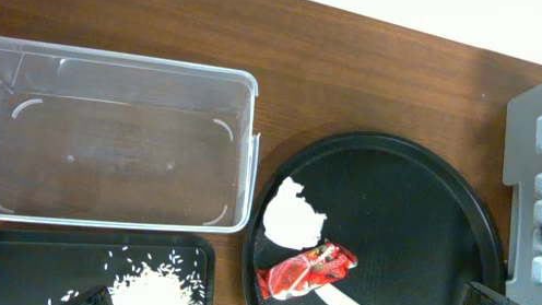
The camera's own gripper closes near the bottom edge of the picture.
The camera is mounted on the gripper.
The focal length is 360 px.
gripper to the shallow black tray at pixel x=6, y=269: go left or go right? Left
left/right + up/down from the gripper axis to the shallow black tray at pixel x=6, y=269 316 mm to the left / 190 mm down
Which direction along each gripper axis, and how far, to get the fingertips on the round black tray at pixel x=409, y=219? 168 mm to the right / 206 mm down / 361 mm forward
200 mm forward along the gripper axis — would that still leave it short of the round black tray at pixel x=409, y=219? Yes
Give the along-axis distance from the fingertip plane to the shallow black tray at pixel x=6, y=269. 232 mm
